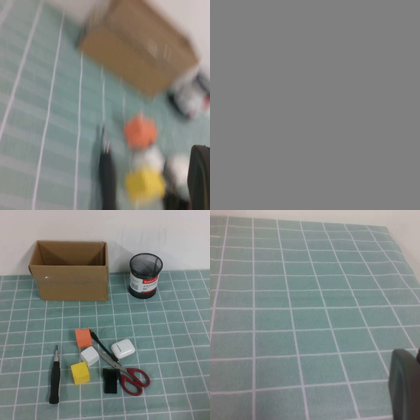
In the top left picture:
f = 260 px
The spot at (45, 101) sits 35.8 centimetres from the camera.
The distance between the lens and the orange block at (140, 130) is 40.0 centimetres.
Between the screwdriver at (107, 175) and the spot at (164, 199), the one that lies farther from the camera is the spot at (164, 199).
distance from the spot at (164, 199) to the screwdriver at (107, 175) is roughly 12.4 centimetres
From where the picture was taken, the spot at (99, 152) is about 36.9 centimetres away.
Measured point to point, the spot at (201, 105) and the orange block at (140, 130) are 27.3 centimetres apart.
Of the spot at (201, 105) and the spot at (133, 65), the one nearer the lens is the spot at (133, 65).
